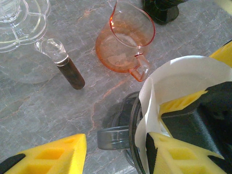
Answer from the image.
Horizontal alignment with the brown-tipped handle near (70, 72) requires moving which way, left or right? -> left
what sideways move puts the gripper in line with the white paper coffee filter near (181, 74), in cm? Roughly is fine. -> right 5
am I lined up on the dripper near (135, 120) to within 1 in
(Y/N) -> Y
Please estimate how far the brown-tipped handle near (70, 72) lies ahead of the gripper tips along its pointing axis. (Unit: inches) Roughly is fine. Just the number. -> 5
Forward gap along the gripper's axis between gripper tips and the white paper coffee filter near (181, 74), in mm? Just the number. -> 38
